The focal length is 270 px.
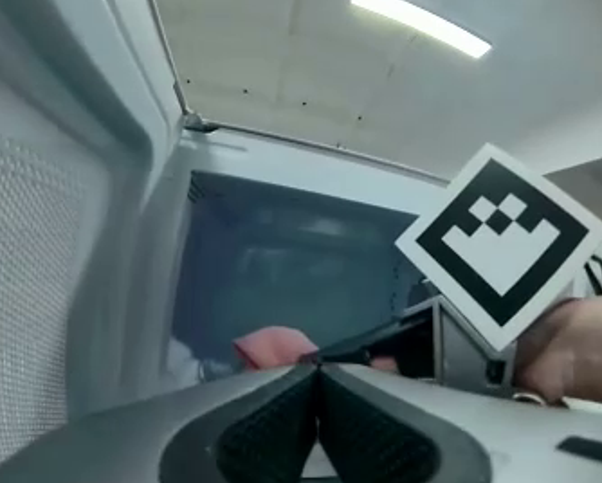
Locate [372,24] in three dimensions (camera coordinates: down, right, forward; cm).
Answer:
(-259.9, 82.6, 263.5)

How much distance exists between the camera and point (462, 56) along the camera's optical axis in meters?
2.697

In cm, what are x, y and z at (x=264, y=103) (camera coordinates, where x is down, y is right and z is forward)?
(-266.9, -73.8, 489.3)

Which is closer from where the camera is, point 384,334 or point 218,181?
point 384,334

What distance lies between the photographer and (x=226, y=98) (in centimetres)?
479.4

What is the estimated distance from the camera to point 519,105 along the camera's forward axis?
2561mm

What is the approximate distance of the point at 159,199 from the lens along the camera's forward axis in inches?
5.47

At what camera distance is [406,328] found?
0.130 metres

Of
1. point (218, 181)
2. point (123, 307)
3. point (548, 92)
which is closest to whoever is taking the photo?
point (123, 307)

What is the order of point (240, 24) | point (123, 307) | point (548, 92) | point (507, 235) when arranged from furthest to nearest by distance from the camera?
1. point (240, 24)
2. point (548, 92)
3. point (123, 307)
4. point (507, 235)

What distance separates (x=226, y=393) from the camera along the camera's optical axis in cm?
7.9

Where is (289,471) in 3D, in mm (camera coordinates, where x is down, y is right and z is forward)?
(87, -5, 87)

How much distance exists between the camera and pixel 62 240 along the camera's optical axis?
0.075 metres

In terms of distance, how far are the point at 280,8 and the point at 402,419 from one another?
151.05 inches

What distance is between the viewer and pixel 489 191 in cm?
9.8

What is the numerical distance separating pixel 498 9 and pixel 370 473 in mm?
3637

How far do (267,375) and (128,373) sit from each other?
3.41 inches

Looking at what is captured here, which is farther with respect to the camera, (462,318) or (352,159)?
(352,159)

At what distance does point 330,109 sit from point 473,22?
9.553 ft

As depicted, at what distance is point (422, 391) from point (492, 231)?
67 mm

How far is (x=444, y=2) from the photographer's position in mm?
2006

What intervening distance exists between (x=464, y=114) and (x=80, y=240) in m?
4.745

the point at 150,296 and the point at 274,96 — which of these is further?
the point at 274,96
